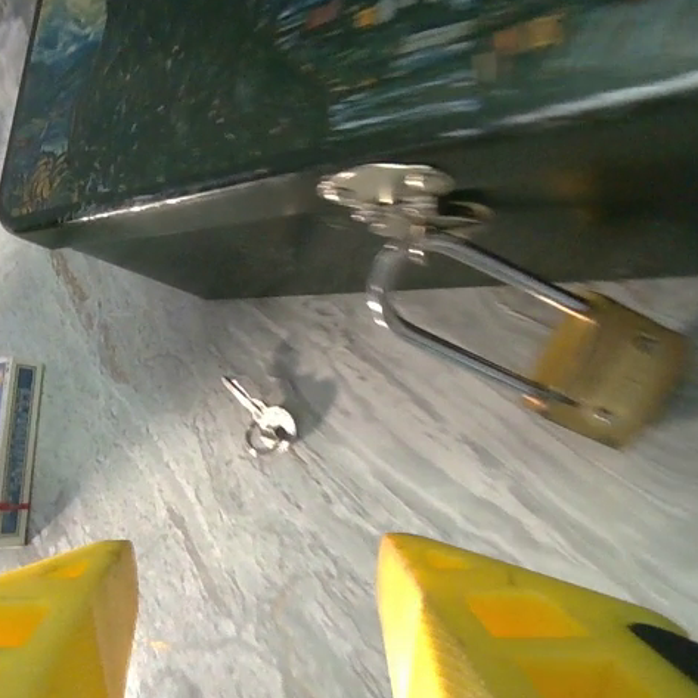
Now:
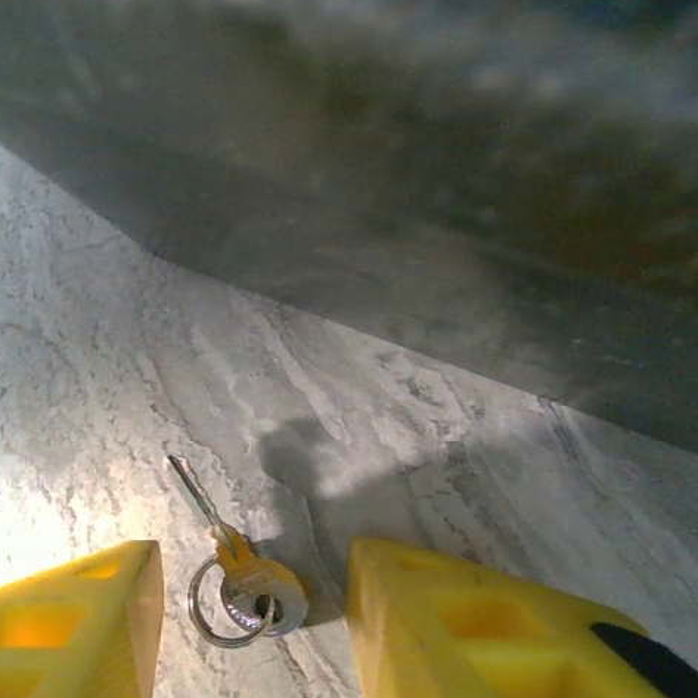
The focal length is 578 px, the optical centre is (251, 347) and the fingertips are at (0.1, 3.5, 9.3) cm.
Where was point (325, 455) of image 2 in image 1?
[292, 357]
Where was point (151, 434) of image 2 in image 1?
[220, 379]
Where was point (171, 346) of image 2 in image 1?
[221, 336]
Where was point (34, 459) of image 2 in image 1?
[177, 410]
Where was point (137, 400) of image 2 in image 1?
[213, 366]
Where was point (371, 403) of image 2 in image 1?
[305, 326]
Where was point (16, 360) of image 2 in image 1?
[162, 370]
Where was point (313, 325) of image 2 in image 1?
[274, 302]
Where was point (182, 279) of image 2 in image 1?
[219, 305]
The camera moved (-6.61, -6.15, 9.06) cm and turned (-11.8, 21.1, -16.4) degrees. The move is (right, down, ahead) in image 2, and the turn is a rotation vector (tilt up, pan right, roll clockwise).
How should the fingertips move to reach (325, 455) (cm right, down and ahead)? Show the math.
Match in image 1: (292, 357)
Lens distortion: small
Without the rotation = (292, 357) rotated by (11.8, -21.1, 16.4) degrees = (88, 215)
Shift in y = 215 - 455 = -240 px
Pixels from centre = 215 - 347 = -132 px
Depth = (focal length · move down - pixels from centre · move ahead) / shift = (578 · (-6.15) - (-132) · 9.06) / (-240) = (-3554.7 - (-1195.92)) / (-240) = -2358.78 / (-240) = 9.8 cm
Right of the camera = (x - centre x) · depth / focal length = (325 - 251) · 9.8 / 578 = 1.3 cm
Down from the camera = (y - centre y) · depth / focal length = (455 - 347) · 9.8 / 578 = 1.8 cm
Offset = (right, down, depth) - fingertips = (1.3, 1.8, 9.8) - (0.1, 3.5, 9.3) = (1.2, -1.7, 0.5) cm
Is that point where the fingertips would close? maybe
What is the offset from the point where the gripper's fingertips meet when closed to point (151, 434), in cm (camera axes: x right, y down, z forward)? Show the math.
Match in image 1: (220, 379)
Lens distortion: small
Without the rotation = (220, 379) rotated by (11.8, -21.1, 16.4) degrees = (1, 213)
Shift in y = 213 - 434 = -221 px
Pixels from centre = 213 - 347 = -134 px
Depth = (focal length · move down - pixels from centre · move ahead) / shift = (578 · (-6.15) - (-134) · 9.06) / (-221) = (-3554.7 - (-1214.04)) / (-221) = -2340.66 / (-221) = 10.6 cm
Right of the camera = (x - centre x) · depth / focal length = (151 - 251) · 10.6 / 578 = -1.8 cm
Down from the camera = (y - centre y) · depth / focal length = (434 - 347) · 10.6 / 578 = 1.6 cm
Offset = (right, down, depth) - fingertips = (-1.8, 1.6, 10.6) - (0.1, 3.5, 9.3) = (-1.9, -1.9, 1.3) cm
Is that point where the fingertips would close? no
